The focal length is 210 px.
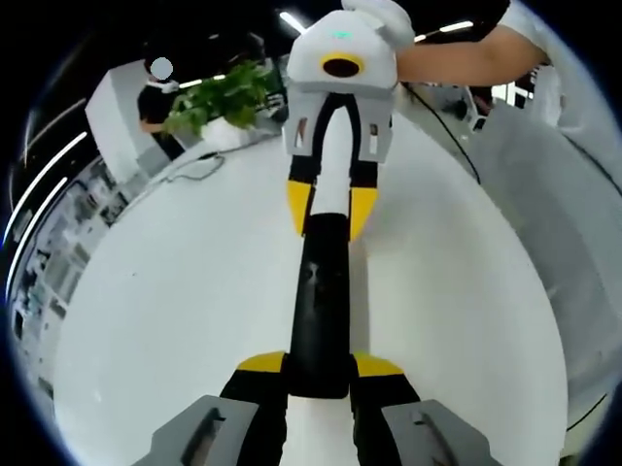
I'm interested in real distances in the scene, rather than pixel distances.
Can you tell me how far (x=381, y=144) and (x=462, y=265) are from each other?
138 millimetres

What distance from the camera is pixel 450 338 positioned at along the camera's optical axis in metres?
0.132

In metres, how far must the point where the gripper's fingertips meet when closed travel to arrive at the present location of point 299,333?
0.012

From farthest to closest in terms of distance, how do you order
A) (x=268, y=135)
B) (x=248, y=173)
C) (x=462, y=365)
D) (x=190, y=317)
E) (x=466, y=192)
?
(x=268, y=135), (x=248, y=173), (x=466, y=192), (x=190, y=317), (x=462, y=365)

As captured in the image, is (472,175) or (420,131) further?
(420,131)

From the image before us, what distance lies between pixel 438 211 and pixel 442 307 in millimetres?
132

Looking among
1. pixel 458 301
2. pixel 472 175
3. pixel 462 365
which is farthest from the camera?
pixel 472 175

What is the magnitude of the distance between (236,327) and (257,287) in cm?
4.6

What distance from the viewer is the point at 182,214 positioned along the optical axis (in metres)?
0.352

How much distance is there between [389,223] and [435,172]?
6.43 inches

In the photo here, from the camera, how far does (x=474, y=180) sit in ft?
0.864

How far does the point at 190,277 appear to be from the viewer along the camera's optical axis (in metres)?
0.227

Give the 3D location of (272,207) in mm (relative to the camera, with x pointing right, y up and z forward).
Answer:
(-72, 63, 291)

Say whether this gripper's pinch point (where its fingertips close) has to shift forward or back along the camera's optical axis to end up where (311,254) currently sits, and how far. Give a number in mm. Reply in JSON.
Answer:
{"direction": "forward", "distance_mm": 30}

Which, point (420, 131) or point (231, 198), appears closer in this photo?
point (231, 198)

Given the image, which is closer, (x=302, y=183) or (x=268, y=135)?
(x=302, y=183)

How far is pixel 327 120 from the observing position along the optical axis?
153 millimetres

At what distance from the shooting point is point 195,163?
0.612 meters

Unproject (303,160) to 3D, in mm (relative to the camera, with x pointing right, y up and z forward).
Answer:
(-15, 72, 153)

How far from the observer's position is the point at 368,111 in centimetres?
13.3

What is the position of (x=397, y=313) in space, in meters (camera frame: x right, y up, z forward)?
(0.062, -0.052, 0.158)

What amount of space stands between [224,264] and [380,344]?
7.62 inches

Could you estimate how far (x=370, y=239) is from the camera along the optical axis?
21.6cm

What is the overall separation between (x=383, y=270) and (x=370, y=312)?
0.044 meters

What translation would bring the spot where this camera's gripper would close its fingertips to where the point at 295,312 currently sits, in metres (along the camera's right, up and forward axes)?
(-0.015, 0.009, 0.009)

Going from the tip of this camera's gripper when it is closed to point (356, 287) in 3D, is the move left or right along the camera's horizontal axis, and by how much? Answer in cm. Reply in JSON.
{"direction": "right", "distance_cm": 3.3}

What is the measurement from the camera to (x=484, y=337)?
0.122 metres
